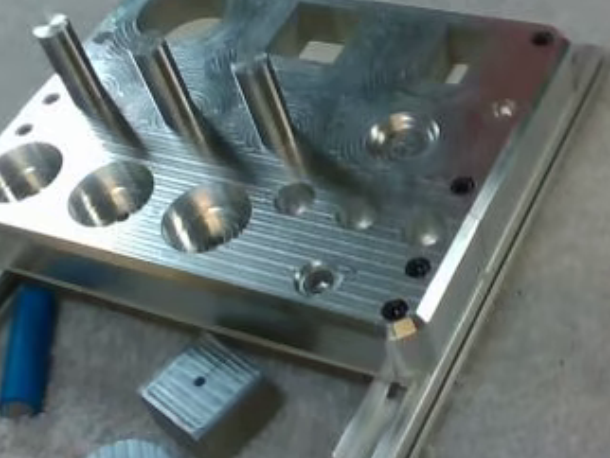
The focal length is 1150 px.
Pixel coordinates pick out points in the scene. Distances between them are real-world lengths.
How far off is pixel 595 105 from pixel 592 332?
140 millimetres

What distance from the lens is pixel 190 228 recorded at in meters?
0.507

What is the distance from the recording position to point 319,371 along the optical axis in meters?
0.503

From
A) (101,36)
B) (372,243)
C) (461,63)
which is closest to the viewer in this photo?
(372,243)

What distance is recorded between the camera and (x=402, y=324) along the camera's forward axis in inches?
17.30

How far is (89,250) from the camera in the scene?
510 millimetres

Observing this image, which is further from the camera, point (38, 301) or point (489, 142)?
point (38, 301)

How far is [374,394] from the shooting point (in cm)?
46.2

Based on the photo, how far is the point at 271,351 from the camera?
0.516 meters

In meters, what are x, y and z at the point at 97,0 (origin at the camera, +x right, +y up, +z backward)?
(-0.130, 0.144, -0.739)

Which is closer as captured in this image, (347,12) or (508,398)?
(508,398)

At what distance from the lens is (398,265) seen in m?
0.456

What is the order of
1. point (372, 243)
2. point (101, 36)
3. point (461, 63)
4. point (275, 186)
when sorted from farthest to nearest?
point (101, 36) → point (461, 63) → point (275, 186) → point (372, 243)

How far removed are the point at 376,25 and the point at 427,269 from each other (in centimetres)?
16.0

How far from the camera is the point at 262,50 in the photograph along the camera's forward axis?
1.876 ft

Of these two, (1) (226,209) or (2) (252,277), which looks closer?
(2) (252,277)

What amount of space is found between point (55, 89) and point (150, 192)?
97 millimetres

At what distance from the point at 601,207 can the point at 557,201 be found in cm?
2.0

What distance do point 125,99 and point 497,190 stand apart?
0.196 meters

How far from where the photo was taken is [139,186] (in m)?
0.530

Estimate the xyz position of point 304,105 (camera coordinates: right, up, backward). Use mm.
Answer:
(0, 58, -535)

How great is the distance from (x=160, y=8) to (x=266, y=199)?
175 millimetres

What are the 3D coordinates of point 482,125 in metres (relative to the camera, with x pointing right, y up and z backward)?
(0.077, 0.045, -0.500)
